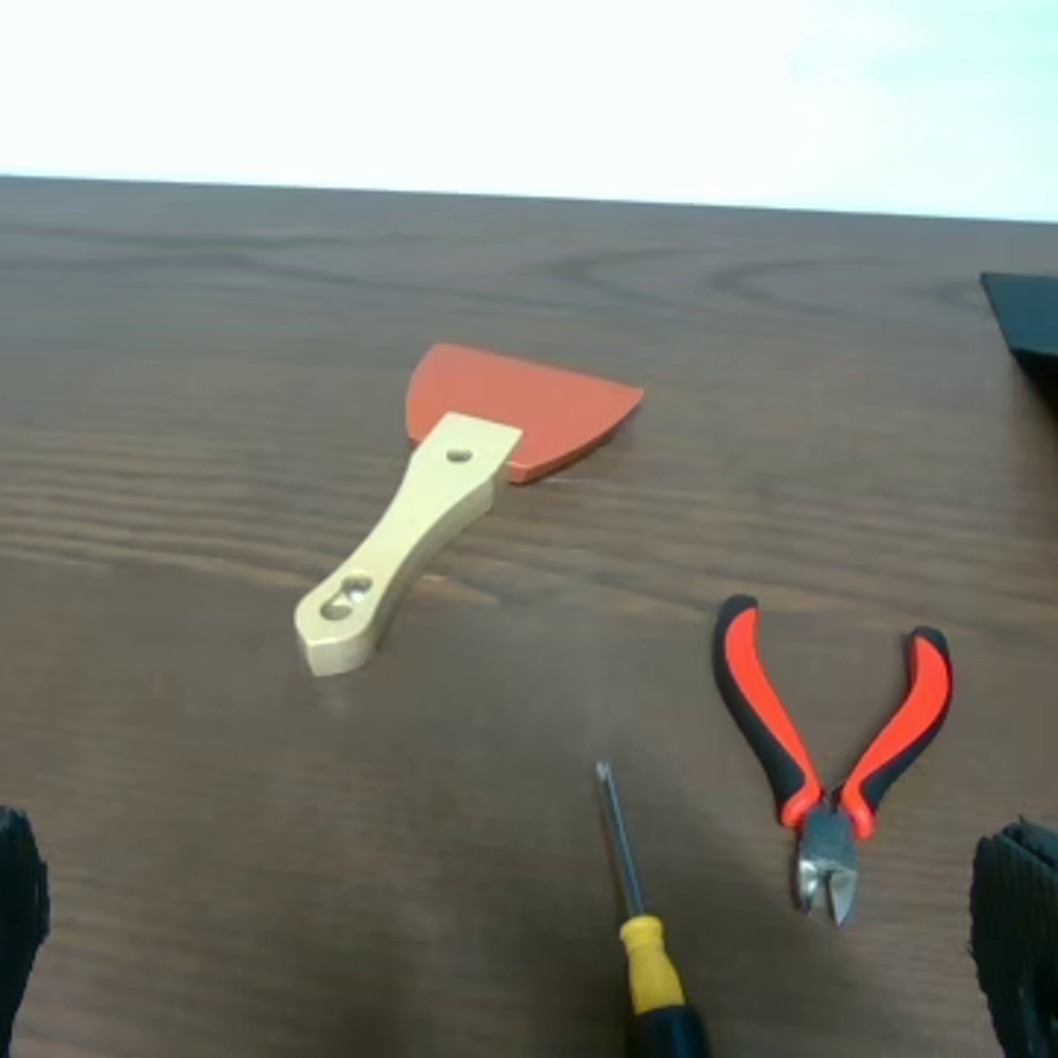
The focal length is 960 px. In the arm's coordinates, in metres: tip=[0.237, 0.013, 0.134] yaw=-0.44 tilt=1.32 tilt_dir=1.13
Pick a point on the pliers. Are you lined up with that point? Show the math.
Pliers: pixel (836, 821)
Going straight down, the gripper lands: below the image
Offset right in the image ≈ 0.088 m
Offset up in the image ≈ 0.091 m
Image right, in the arm's axes = (cos(yaw), sin(yaw)) = (cos(-0.44), sin(-0.44)) = (0.905, -0.426)
Image up, in the arm's axes = (-sin(yaw), cos(yaw)) = (0.426, 0.905)
Move = offset right × image right + offset up × image up = 0.088 × (0.905, -0.426) + 0.091 × (0.426, 0.905) = (0.118, 0.045) m
New position = tip + move = (0.237, 0.013) + (0.118, 0.045) = (0.355, 0.058) m
Distance to move = √(0.118² + 0.045²) = 0.126 m
Lined up (within 0.02 m)? 0.126 ≥ 0.02, so no
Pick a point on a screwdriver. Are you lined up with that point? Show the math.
Screwdriver: pixel (659, 983)
Going straight down, the gripper lands: below the image
Offset right in the image ≈ 0.036 m
Offset up in the image ≈ 0.048 m
Image right, in the arm's axes = (cos(yaw), sin(yaw)) = (cos(-0.44), sin(-0.44)) = (0.905, -0.426)
Image up, in the arm's axes = (-sin(yaw), cos(yaw)) = (0.426, 0.905)
Move = offset right × image right + offset up × image up = 0.036 × (0.905, -0.426) + 0.048 × (0.426, 0.905) = (0.053, 0.028) m
New position = tip + move = (0.237, 0.013) + (0.053, 0.028) = (0.290, 0.041) m
Distance to move = √(0.053² + 0.028²) = 0.060 m
Lined up (within 0.02 m)? 0.060 ≥ 0.02, so no
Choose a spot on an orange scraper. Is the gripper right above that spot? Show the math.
Orange scraper: pixel (509, 415)
Going straight down, the gripper lands: below the image
Offset right in the image ≈ 0.001 m
Offset up in the image ≈ 0.273 m
Image right, in the arm's axes = (cos(yaw), sin(yaw)) = (cos(-0.44), sin(-0.44)) = (0.905, -0.426)
Image up, in the arm's axes = (-sin(yaw), cos(yaw)) = (0.426, 0.905)
Move = offset right × image right + offset up × image up = 0.001 × (0.905, -0.426) + 0.273 × (0.426, 0.905) = (0.117, 0.247) m
New position = tip + move = (0.237, 0.013) + (0.117, 0.247) = (0.354, 0.260) m
Distance to move = √(0.117² + 0.247²) = 0.273 m
Lined up (within 0.02 m)? 0.273 ≥ 0.02, so no
